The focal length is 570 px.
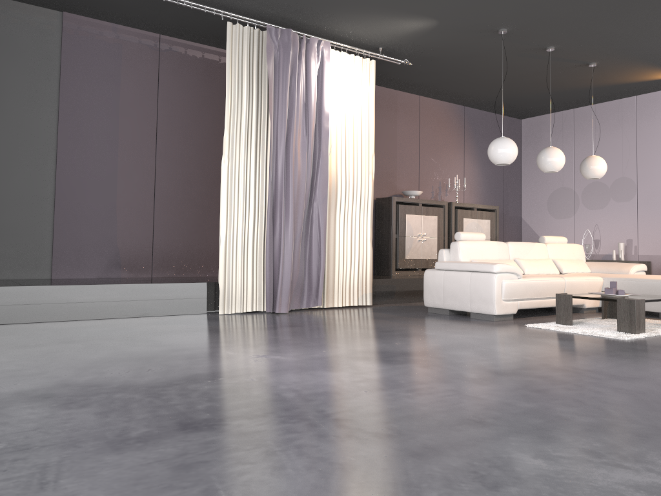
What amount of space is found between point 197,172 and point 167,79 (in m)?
1.07

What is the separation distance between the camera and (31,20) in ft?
18.5

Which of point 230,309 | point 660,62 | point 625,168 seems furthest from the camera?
point 625,168

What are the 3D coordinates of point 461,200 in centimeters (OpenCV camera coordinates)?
(209, -31, 914)

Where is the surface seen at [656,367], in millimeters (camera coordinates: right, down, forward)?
(1839, 834, 3223)

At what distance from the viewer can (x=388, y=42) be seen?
6494 mm

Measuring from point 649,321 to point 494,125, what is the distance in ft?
16.4

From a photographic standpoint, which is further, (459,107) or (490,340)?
(459,107)

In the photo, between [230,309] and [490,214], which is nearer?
[230,309]

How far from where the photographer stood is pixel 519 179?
10.0 m

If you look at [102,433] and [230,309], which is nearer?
[102,433]

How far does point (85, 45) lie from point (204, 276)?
2.76m

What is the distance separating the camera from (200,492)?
1.47 metres

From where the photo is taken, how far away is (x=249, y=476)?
62.3 inches

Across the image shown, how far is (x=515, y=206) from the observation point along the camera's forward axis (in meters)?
9.94

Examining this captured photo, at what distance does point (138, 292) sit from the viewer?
5.15 metres

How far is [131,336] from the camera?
4039 mm

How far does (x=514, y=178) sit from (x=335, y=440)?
8.78 meters

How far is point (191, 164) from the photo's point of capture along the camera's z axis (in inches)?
257

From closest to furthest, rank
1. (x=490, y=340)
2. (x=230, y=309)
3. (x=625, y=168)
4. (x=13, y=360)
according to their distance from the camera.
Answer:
(x=13, y=360) → (x=490, y=340) → (x=230, y=309) → (x=625, y=168)

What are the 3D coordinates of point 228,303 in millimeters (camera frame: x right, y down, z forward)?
(-975, 806, 5481)

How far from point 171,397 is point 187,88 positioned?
15.8ft

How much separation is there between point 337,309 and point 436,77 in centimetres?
360
